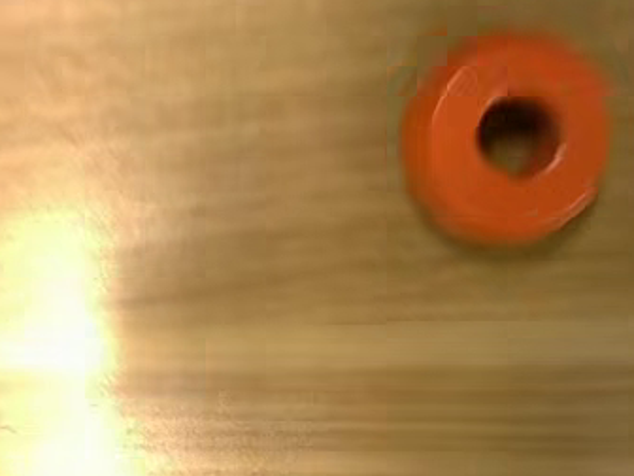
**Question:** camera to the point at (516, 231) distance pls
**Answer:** 15.5cm

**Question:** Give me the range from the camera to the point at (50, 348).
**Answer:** 16.8cm

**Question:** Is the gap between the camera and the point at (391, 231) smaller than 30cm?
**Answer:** yes

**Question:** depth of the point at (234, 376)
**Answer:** 17.2cm

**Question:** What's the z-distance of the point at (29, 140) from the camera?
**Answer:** 16.4cm

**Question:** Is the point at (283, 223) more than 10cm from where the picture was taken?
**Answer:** yes

